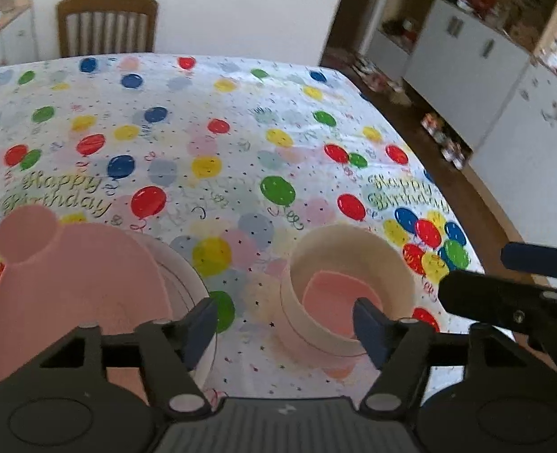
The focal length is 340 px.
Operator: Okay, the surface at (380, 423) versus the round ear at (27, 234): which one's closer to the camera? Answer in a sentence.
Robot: The surface at (380, 423) sits closer.
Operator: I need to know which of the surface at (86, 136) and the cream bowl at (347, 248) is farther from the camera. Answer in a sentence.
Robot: The farther one is the surface at (86, 136).
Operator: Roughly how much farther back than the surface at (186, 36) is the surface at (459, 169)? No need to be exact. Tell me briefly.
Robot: Close to 0.90 m.
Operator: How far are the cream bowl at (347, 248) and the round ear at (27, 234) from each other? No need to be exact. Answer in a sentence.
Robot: I get 0.31 m.
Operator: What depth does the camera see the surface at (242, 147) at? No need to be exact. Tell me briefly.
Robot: Estimated at 0.48 m.
